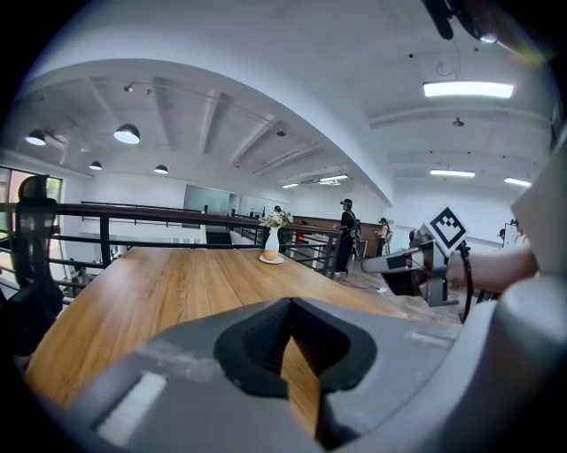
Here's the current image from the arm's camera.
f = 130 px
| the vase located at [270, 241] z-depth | 3 ft |
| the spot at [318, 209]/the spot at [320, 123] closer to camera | The spot at [320, 123] |
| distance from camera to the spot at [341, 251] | 9 ft |
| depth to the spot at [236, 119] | 10 ft |
